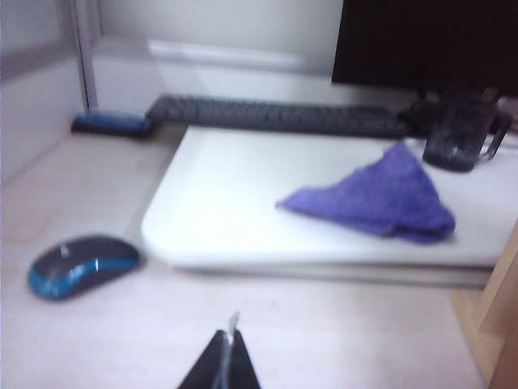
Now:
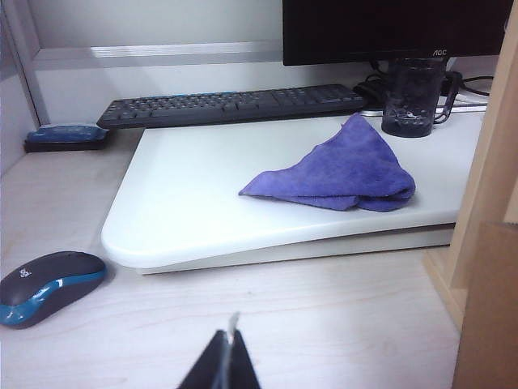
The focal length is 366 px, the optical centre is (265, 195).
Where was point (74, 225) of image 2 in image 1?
[111, 210]
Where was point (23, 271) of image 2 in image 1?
[62, 248]
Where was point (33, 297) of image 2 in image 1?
[69, 274]
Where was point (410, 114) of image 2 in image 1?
[455, 149]
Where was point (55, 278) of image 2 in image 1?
[92, 259]
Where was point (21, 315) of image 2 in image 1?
[55, 290]
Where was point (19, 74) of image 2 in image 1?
[77, 57]
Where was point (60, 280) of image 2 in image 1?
[96, 262]
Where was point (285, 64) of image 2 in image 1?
[333, 81]
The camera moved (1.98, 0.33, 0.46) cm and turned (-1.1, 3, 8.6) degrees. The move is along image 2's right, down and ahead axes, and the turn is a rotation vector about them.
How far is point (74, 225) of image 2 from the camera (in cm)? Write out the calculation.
Match in image 1: (111, 210)
Lens distortion: small
With the camera's turn undone = (111, 210) rotated by (1.1, -3, -8.6) degrees = (92, 228)
Shift in x = 92 - 74 = 18 px
Pixels from centre = 92 - 265 = -173 px
Depth = (focal length · move right - pixels from centre · move ahead) / shift = (366 · 1.98 - (-173) · 0.46) / 18 = (724.68 - (-79.58)) / 18 = 804.26 / 18 = 44.7 cm
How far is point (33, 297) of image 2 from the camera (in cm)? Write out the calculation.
Match in image 1: (69, 274)
Lens distortion: small
With the camera's turn undone = (69, 274) rotated by (1.1, -3, -8.6) degrees = (59, 299)
Shift in x = 59 - 33 = 26 px
Pixels from centre = 59 - 265 = -206 px
Depth = (focal length · move right - pixels from centre · move ahead) / shift = (366 · 1.98 - (-206) · 0.46) / 26 = (724.68 - (-94.76)) / 26 = 819.44 / 26 = 31.5 cm
